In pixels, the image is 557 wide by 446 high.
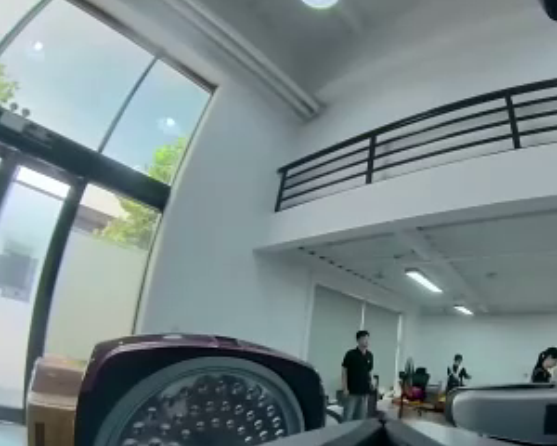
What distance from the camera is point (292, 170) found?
4306 mm

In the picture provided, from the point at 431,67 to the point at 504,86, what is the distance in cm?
107.9

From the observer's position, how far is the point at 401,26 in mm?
3672

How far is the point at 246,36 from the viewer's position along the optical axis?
13.549 feet

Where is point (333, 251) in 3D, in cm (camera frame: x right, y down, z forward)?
(81.4, 42.6, 421.2)

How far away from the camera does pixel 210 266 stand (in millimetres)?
3498

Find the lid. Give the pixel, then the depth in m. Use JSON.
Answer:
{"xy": [195, 415], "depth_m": 0.239}

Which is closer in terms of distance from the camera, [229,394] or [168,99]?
[229,394]

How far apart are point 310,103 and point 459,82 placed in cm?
232.6

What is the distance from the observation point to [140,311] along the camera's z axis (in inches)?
118.53

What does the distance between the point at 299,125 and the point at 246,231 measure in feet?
7.074

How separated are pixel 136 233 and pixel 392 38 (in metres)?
4.263

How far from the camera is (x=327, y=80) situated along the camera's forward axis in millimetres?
4409

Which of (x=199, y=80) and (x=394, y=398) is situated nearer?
(x=199, y=80)

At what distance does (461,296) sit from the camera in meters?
4.420

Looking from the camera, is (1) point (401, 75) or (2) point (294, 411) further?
(1) point (401, 75)

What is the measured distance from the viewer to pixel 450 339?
5.238 meters

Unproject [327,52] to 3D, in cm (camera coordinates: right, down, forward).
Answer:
(68.4, -299.9, 471.2)
